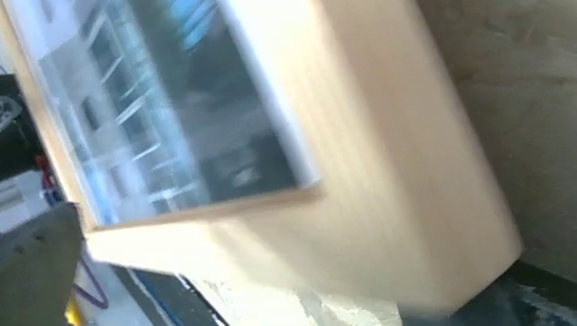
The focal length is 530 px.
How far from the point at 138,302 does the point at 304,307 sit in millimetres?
282

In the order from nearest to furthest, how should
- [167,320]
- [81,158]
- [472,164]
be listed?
[472,164]
[81,158]
[167,320]

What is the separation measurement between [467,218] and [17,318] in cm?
8.7

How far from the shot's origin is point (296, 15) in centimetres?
9.2

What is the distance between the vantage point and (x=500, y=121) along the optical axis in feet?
0.37

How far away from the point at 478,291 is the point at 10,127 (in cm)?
53.5

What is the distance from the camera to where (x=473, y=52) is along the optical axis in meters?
0.11

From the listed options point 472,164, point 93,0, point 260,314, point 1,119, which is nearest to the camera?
point 472,164

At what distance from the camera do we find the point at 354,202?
0.325ft

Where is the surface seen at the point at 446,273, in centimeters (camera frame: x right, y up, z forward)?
(2.6, -1.8, 9.3)

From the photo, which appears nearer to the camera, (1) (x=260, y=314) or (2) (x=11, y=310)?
(2) (x=11, y=310)

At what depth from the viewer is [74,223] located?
0.449 ft

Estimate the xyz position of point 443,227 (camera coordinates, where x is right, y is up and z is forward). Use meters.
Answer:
(0.026, -0.011, 0.093)

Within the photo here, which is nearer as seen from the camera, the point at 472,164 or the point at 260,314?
the point at 472,164

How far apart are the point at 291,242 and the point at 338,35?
0.172 ft

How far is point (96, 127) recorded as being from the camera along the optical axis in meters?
0.25

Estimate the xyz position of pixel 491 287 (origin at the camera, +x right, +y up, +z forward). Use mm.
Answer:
(34, -21, 93)

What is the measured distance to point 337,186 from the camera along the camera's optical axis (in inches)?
3.97

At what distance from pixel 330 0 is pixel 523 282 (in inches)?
2.25

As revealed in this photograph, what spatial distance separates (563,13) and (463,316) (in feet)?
0.19

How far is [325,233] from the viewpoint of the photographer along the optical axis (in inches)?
4.32

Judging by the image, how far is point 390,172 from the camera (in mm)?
90

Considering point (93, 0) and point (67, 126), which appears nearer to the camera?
point (93, 0)
